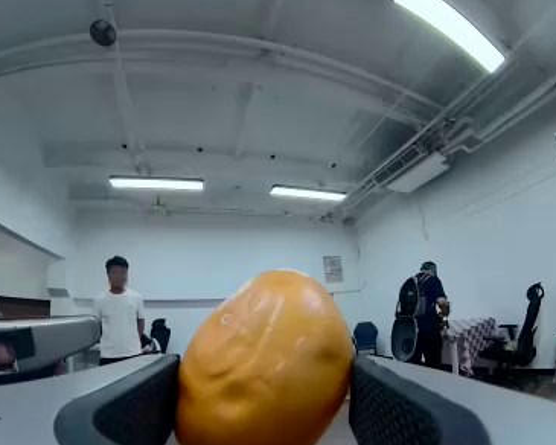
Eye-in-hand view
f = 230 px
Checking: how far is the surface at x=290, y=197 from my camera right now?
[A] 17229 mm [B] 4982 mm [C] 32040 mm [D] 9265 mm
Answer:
[B]
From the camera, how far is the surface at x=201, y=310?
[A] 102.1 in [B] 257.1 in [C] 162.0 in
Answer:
[C]
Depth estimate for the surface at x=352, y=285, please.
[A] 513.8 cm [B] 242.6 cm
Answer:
[A]
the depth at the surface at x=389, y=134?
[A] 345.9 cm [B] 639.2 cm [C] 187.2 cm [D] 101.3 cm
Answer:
[A]
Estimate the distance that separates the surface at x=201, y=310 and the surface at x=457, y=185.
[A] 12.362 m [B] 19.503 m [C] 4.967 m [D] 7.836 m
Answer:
[C]
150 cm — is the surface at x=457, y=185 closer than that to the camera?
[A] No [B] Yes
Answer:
[A]
